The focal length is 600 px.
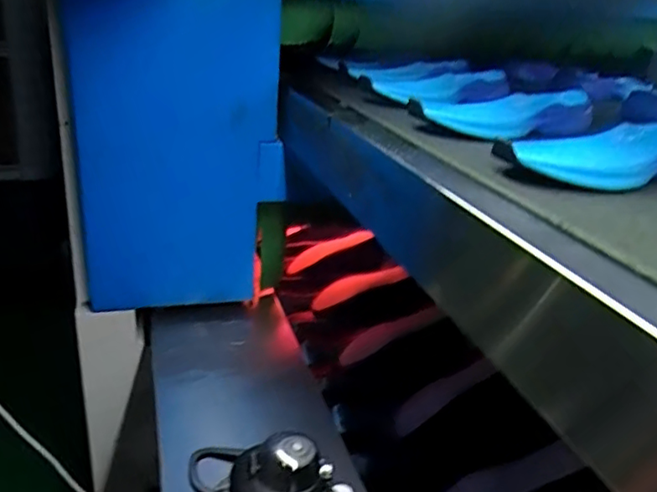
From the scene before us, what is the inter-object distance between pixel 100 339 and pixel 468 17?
831mm

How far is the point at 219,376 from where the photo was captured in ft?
2.79

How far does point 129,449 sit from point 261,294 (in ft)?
1.14

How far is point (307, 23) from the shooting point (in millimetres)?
937

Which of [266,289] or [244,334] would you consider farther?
[266,289]

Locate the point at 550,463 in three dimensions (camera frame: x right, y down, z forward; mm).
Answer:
(271, 265, 737)

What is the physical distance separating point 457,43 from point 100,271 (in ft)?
2.44

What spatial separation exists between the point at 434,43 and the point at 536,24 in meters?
0.20

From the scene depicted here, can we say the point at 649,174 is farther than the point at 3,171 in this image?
No

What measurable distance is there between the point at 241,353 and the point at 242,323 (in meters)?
0.09

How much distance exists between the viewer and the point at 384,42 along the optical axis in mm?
1046

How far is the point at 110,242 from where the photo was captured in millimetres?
987

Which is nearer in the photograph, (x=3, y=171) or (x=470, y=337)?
(x=470, y=337)

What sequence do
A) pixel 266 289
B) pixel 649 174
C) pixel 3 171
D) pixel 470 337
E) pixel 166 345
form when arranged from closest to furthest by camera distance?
pixel 649 174
pixel 166 345
pixel 470 337
pixel 266 289
pixel 3 171

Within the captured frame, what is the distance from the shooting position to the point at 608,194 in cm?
52.1

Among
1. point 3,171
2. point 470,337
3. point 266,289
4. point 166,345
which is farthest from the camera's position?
point 3,171

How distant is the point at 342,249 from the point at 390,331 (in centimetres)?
28.9

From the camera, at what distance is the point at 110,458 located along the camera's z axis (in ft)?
3.33

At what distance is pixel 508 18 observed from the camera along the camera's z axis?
1095 mm

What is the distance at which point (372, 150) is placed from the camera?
0.63 metres

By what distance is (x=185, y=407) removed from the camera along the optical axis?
0.78m

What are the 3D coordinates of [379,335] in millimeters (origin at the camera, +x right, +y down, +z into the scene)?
(87, 154, 1029)

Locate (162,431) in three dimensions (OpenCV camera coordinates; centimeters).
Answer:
(-20.4, 22.8, 73.3)
